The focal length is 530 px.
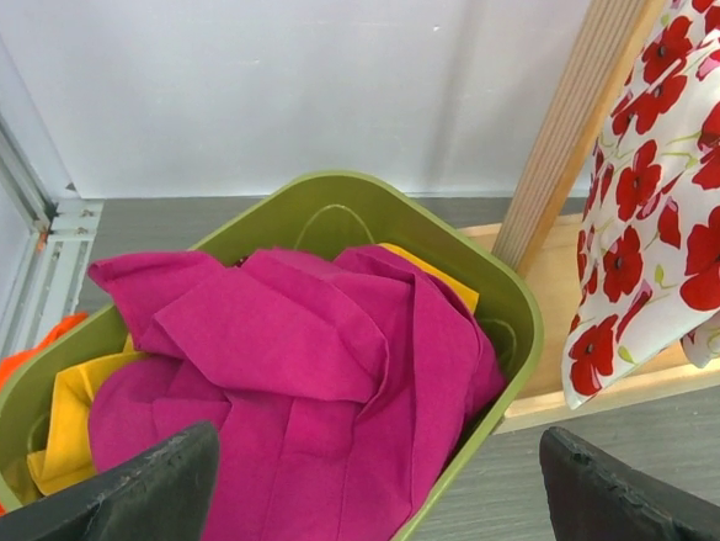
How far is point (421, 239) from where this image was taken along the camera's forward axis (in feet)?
1.625

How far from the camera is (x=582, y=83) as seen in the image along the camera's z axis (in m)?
0.351

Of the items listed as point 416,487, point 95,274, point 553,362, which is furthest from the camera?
point 553,362

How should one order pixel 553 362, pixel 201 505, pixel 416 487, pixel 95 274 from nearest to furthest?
1. pixel 201 505
2. pixel 416 487
3. pixel 95 274
4. pixel 553 362

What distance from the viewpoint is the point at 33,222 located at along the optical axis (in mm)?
657

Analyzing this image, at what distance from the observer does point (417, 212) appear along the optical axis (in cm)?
47.9

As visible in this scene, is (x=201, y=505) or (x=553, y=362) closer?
(x=201, y=505)

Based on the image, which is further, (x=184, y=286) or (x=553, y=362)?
(x=553, y=362)

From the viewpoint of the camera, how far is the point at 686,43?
37.9 centimetres

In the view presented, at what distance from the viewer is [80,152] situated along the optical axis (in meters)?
0.667

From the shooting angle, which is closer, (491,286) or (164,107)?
(491,286)

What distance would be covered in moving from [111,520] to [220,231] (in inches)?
14.90

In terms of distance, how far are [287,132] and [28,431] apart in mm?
420

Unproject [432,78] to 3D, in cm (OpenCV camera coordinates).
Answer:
(8.3, -21.8, 60.3)

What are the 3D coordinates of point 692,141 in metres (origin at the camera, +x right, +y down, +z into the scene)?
(0.224, -0.087, 0.345)

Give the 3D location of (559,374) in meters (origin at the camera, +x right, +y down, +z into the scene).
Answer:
(0.212, 0.109, 0.550)

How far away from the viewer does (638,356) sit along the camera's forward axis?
0.337m

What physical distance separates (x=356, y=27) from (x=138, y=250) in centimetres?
35.2

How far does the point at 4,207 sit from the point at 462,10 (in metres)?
0.554

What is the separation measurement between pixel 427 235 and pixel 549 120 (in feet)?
0.487

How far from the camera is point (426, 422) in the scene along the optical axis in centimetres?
34.5

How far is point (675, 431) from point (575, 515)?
0.536 m

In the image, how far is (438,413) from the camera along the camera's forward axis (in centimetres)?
35.2
